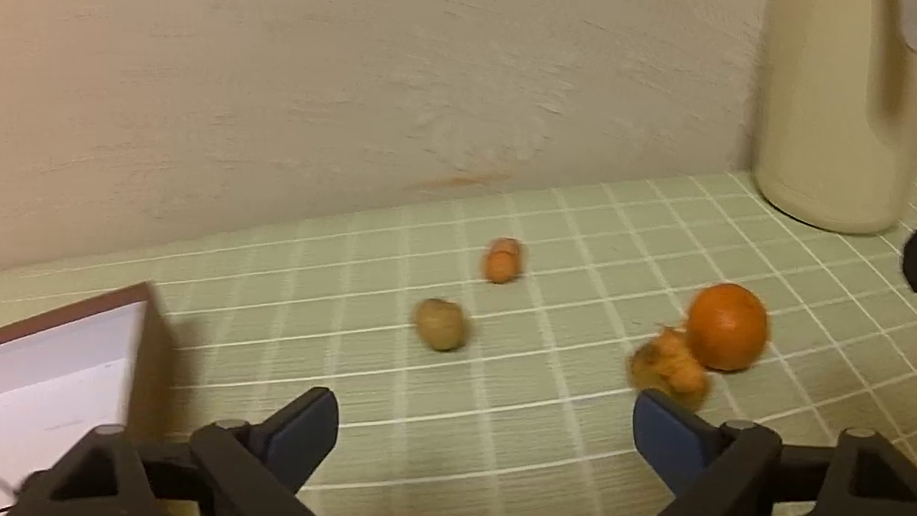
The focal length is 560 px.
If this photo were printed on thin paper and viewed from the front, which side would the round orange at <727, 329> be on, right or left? right
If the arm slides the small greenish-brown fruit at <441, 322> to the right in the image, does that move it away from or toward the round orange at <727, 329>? toward
